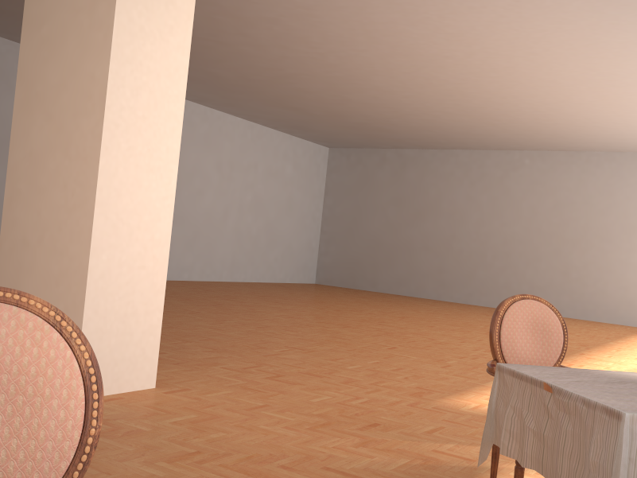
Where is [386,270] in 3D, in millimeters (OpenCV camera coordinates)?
(1888, 856, 19437)

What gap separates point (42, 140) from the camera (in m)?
4.50

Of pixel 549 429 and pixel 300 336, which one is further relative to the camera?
pixel 300 336

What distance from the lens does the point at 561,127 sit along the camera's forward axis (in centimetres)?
1437

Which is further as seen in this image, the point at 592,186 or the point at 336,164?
the point at 336,164

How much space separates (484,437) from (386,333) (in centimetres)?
676

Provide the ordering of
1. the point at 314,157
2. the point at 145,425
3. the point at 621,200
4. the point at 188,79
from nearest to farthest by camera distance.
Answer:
the point at 145,425, the point at 188,79, the point at 621,200, the point at 314,157

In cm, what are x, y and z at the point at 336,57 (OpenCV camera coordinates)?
(28, -280, 1091)

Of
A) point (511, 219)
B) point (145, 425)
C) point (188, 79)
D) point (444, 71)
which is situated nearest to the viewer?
point (145, 425)

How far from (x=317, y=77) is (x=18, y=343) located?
11.6 m

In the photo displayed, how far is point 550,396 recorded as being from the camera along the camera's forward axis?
2327 millimetres

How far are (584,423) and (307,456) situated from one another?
1.74 meters

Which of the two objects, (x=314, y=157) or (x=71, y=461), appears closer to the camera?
(x=71, y=461)

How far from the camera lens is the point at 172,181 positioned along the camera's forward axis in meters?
4.73

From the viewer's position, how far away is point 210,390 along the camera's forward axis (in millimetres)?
4818

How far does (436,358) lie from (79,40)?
4881mm

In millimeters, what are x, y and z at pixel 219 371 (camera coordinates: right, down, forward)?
(-775, 1044, 5540)

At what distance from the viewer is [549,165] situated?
17275mm

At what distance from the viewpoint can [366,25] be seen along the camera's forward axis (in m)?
9.21

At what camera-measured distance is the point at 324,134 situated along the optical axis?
1839 centimetres

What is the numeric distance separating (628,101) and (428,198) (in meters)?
7.65

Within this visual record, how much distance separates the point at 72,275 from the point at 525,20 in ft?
21.0

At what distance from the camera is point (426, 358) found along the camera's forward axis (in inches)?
294
